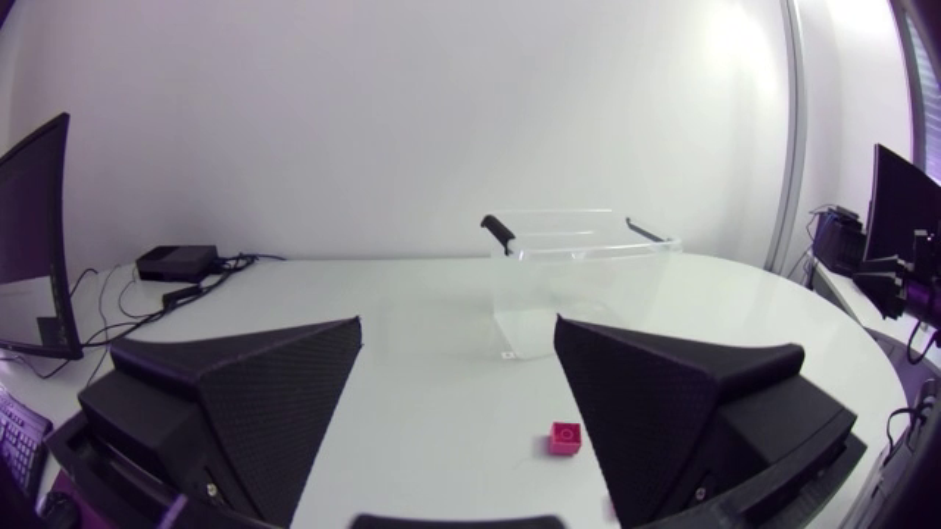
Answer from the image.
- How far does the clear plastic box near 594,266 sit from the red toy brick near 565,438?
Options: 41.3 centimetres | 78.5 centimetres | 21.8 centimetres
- 21.8 centimetres
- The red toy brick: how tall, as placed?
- 2.5 centimetres.
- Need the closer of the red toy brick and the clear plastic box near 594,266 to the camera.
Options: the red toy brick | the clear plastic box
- the red toy brick
